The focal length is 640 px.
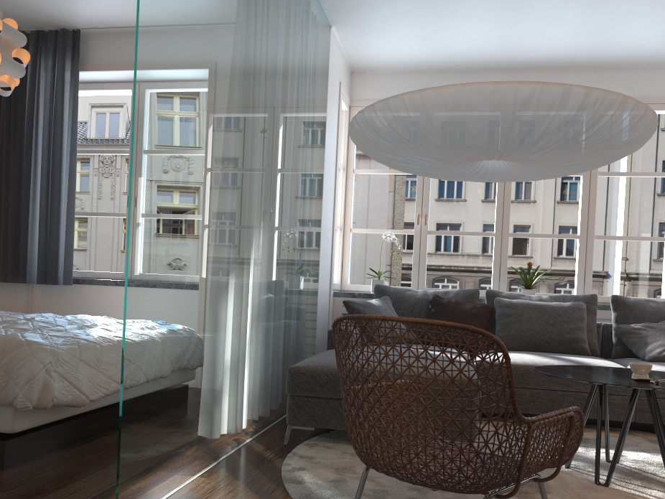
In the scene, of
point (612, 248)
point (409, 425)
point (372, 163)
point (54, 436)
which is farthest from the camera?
point (372, 163)

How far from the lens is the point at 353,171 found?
5.79 metres

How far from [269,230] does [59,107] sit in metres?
2.65

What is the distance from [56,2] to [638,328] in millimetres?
4767

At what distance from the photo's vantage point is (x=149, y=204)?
6.94ft

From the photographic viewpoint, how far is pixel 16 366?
2486 millimetres

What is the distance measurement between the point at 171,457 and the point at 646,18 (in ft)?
14.0

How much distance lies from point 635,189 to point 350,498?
181 ft

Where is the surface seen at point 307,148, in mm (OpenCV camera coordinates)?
(-166, -665, 4305)

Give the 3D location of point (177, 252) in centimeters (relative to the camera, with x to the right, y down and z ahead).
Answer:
(-57, 1, 233)

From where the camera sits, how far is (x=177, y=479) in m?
2.35

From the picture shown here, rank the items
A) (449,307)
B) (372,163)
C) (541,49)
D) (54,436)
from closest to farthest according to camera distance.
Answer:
(54,436)
(449,307)
(541,49)
(372,163)

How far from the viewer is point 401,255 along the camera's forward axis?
204 feet

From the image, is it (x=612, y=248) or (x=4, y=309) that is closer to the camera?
(x=4, y=309)

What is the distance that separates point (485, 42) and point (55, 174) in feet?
11.6

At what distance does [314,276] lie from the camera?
465cm

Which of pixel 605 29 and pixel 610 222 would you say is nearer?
pixel 605 29

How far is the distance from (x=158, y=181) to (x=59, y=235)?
3.34 meters

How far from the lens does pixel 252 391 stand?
3.25 m

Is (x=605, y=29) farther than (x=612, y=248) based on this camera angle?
No

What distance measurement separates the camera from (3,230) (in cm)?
511

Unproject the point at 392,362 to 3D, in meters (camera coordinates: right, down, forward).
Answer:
(0.18, 0.34, 1.90)

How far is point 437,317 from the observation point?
4732mm
